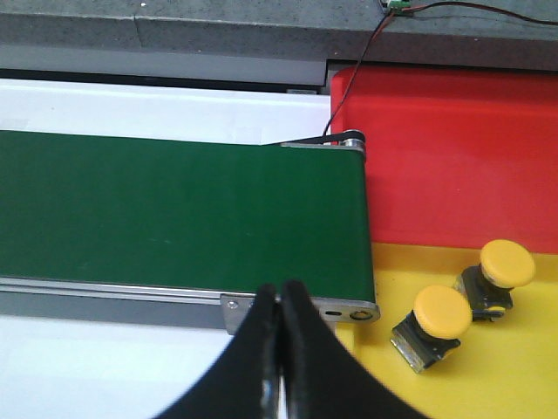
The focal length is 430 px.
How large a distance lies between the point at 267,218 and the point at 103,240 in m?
0.13

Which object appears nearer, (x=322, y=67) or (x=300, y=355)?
(x=300, y=355)

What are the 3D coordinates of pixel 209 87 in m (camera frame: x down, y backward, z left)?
(-0.151, -0.575, 0.097)

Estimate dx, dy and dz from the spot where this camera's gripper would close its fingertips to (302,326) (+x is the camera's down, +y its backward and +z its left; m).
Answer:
(-0.006, 0.029, -0.004)

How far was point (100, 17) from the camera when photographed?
0.49 metres

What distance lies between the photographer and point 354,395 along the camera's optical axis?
0.07 meters

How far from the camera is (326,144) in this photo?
0.41 metres

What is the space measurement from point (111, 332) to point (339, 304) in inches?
7.81

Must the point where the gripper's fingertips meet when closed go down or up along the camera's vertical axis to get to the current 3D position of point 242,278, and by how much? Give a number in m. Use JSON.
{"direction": "down", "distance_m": 0.026}

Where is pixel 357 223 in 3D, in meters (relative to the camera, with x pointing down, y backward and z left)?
(0.019, -0.347, -0.061)

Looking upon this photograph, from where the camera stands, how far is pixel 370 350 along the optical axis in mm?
351

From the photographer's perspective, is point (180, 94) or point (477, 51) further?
point (180, 94)

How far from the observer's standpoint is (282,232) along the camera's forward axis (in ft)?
1.12

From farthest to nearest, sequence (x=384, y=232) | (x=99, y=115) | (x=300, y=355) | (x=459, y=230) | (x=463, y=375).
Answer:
(x=99, y=115)
(x=459, y=230)
(x=384, y=232)
(x=463, y=375)
(x=300, y=355)

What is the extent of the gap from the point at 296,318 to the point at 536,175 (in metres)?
0.47

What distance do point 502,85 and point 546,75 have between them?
5.0 cm

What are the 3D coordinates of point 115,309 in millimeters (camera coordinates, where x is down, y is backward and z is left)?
(90, -355, 137)

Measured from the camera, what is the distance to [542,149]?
0.49m

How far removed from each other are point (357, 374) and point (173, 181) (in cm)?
32.4

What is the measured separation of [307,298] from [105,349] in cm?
31.1

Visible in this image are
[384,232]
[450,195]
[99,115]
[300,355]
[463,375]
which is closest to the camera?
[300,355]

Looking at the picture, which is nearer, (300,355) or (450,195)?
(300,355)

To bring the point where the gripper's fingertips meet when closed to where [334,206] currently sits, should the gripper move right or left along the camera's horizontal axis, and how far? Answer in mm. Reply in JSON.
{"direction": "right", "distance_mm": 44}

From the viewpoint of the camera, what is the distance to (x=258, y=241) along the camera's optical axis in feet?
1.10

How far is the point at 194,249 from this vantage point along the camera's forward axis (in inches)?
13.08

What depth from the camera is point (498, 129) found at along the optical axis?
515 millimetres

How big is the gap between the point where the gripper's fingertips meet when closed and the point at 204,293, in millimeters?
206
